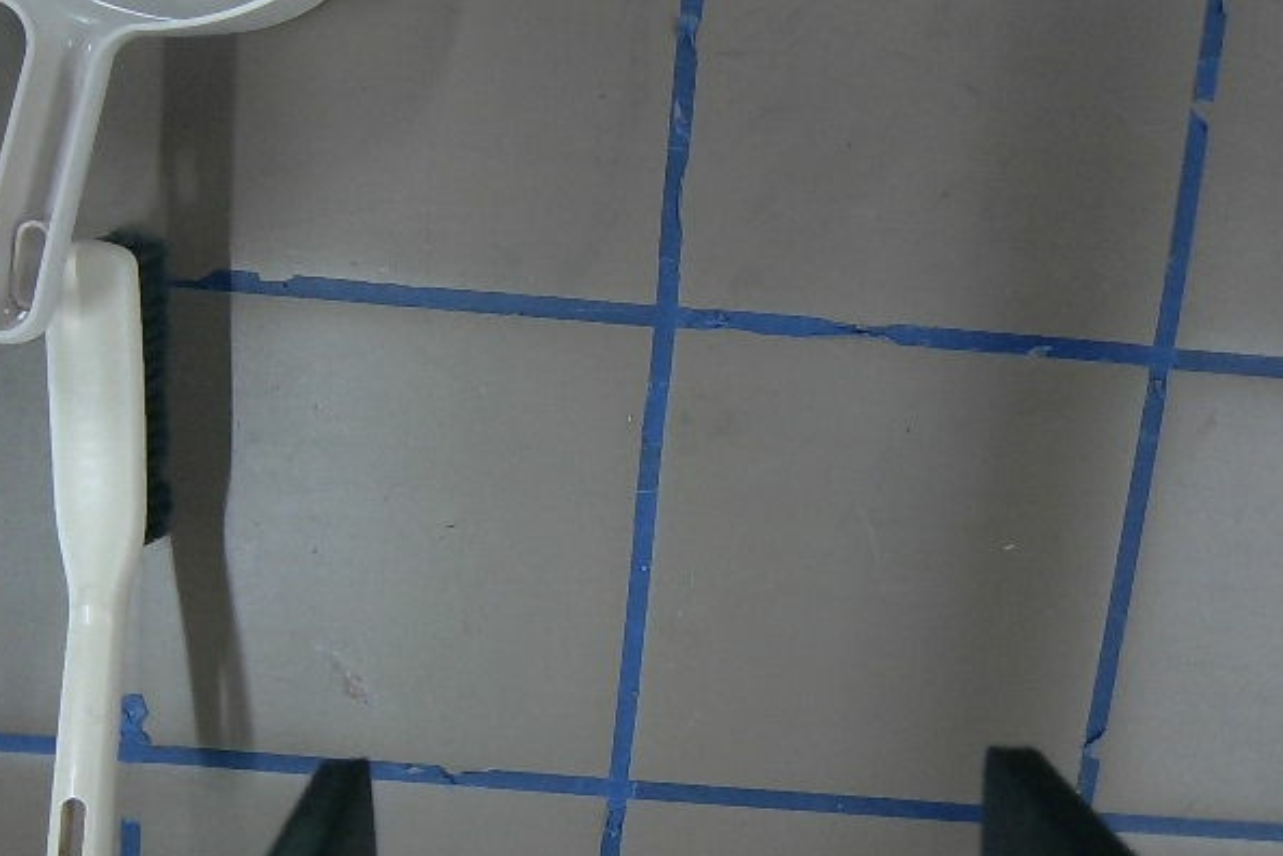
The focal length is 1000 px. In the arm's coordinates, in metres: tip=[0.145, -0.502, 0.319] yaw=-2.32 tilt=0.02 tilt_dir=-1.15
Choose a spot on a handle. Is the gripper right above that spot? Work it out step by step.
Handle: pixel (52, 132)
Spot straight below the gripper: (617, 473)
Error right in the picture ~ -0.219 m
Error up in the picture ~ 0.150 m
Picture right, in the arm's axes = (cos(yaw), sin(yaw)) = (cos(-2.32), sin(-2.32)) = (-0.681, -0.732)
Picture up, in the arm's axes = (-sin(yaw), cos(yaw)) = (0.732, -0.681)
Move = error right * picture right + error up * picture up = -0.219 * (-0.681, -0.732) + 0.150 * (0.732, -0.681) = (0.259, 0.058) m
New position = tip + move = (0.145, -0.502) + (0.259, 0.058) = (0.404, -0.444) m
Distance to move = sqrt(0.259**2 + 0.058**2) = 0.265 m
Lined up (within 0.02 m)? 0.265 >= 0.02, so no
